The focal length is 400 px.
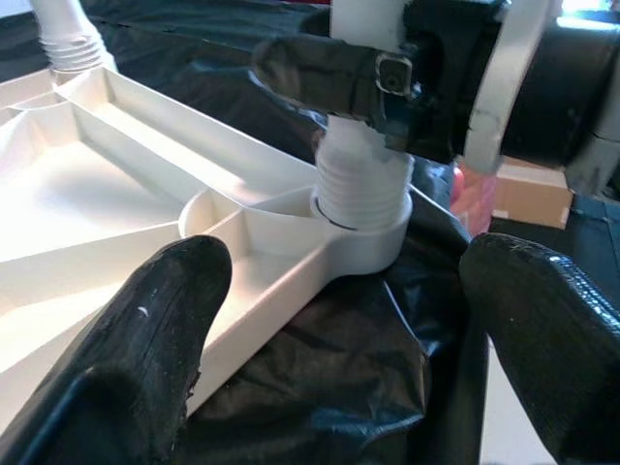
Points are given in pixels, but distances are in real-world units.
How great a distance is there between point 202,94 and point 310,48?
9.07 inches

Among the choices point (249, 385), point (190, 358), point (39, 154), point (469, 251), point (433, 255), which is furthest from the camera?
point (39, 154)

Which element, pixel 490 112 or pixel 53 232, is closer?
pixel 490 112

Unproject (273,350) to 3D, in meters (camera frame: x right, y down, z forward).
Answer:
(-0.018, 0.052, 0.175)

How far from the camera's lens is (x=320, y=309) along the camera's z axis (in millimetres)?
188

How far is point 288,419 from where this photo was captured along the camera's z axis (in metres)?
0.152

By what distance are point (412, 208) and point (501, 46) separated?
0.125m

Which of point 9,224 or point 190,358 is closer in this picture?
point 190,358

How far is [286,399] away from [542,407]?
0.107 meters

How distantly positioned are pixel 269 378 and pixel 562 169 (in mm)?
132

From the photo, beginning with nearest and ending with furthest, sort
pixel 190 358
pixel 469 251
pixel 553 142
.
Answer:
pixel 190 358 → pixel 469 251 → pixel 553 142

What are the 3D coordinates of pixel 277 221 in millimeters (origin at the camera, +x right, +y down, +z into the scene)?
(-19, -6, 199)

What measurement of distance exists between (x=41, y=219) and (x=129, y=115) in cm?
12.0

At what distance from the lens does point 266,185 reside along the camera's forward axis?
9.89 inches

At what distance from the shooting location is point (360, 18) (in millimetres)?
135

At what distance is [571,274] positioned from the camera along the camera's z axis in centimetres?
7.0

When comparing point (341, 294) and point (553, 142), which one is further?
point (341, 294)

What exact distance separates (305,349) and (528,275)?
116mm

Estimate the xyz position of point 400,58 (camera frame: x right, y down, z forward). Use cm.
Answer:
(2.5, -5.2, 11.8)

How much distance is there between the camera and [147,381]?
0.198 feet

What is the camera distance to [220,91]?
0.342 meters

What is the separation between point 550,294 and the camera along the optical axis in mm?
70

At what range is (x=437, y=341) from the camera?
185 millimetres
